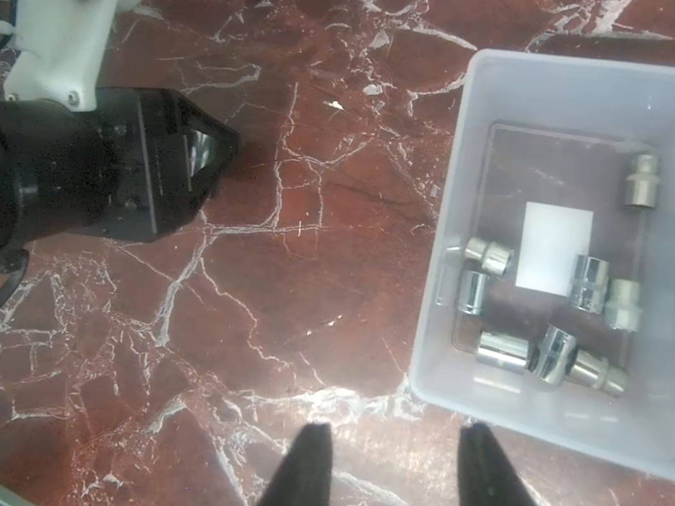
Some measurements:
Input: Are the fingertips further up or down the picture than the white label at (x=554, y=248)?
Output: Down
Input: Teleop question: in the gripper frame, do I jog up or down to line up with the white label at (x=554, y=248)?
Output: Down
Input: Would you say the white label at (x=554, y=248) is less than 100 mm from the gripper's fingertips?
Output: No
